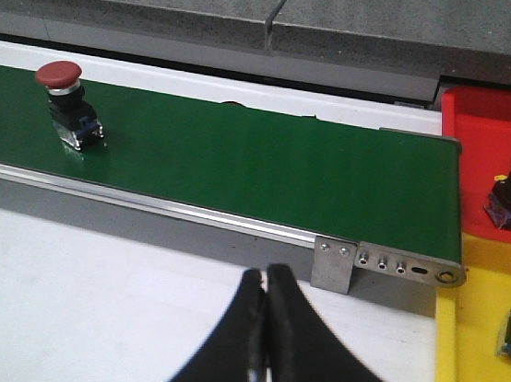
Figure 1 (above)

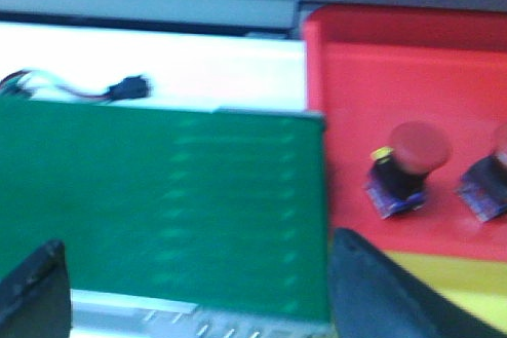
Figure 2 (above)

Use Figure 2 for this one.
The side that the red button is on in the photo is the right.
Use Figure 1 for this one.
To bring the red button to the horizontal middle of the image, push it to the right.
